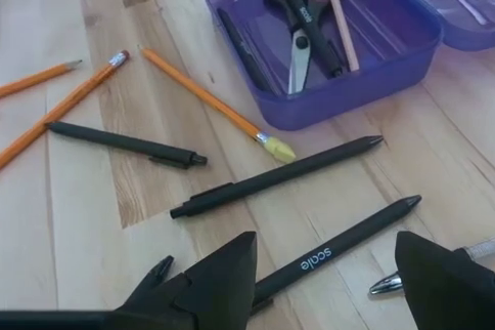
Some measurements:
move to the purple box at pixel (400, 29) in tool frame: Right 2.8 inches, up 3.2 inches, forward 7.9 inches.
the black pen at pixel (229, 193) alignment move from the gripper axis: Left 2.1 inches, down 0.8 inches.
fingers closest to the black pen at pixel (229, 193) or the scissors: The black pen.
